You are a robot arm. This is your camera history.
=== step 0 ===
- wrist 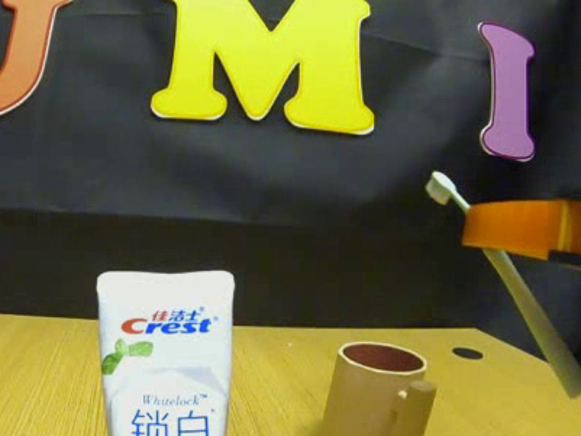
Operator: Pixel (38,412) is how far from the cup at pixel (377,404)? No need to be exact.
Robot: 274 millimetres
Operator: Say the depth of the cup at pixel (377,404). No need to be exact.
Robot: I'd estimate 300 millimetres.
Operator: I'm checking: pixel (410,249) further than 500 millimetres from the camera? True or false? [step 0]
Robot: true
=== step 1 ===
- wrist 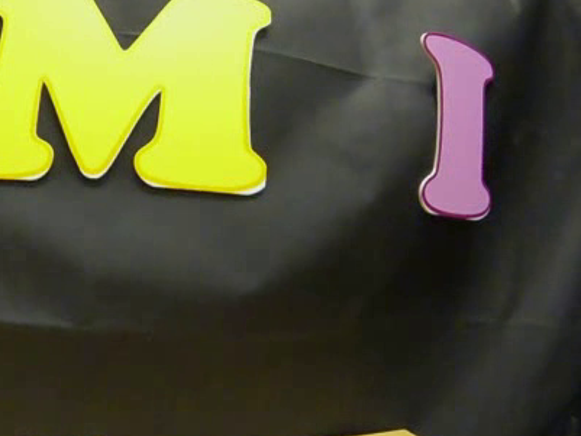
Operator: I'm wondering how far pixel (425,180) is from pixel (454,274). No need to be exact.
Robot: Around 152 millimetres, point to point.
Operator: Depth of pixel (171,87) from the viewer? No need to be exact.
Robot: Roughly 506 millimetres.
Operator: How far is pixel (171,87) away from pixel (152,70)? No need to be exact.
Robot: Around 33 millimetres, point to point.
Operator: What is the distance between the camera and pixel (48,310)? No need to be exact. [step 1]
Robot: Around 421 millimetres.
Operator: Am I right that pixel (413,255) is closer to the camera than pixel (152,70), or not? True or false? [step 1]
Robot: false
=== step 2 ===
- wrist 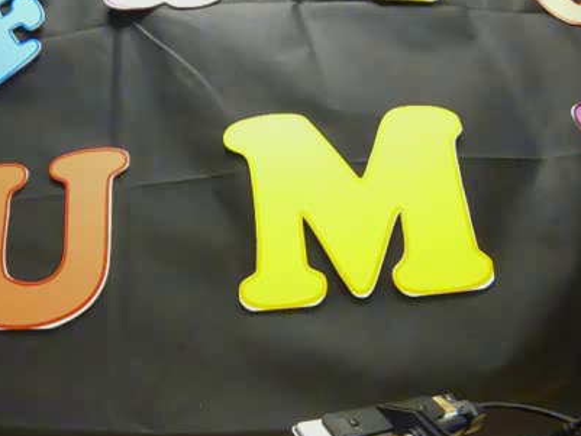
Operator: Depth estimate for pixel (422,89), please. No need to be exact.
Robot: The depth is 711 millimetres.
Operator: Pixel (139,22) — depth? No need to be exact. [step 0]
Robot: It's 643 millimetres away.
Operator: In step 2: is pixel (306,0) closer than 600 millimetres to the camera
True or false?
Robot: false
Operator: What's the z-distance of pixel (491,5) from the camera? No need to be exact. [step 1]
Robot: It's about 697 millimetres away.
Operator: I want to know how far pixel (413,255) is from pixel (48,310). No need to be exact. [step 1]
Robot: My estimate is 456 millimetres.
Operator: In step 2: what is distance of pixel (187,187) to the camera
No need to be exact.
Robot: Somewhere near 610 millimetres.
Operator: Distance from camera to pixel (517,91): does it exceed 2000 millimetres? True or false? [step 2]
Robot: false
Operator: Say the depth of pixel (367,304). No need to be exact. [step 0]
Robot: That's 764 millimetres.
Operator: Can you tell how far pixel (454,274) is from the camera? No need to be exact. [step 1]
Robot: Roughly 627 millimetres.
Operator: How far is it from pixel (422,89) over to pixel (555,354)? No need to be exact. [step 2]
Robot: Approximately 491 millimetres.
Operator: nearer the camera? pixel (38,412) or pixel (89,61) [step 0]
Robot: Looks like pixel (38,412).
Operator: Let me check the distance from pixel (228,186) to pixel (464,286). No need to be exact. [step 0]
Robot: Roughly 483 millimetres in a straight line.
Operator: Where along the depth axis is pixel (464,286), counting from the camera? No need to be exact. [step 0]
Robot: Its depth is about 825 millimetres.
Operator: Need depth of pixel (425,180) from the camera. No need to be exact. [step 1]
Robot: The depth is 608 millimetres.
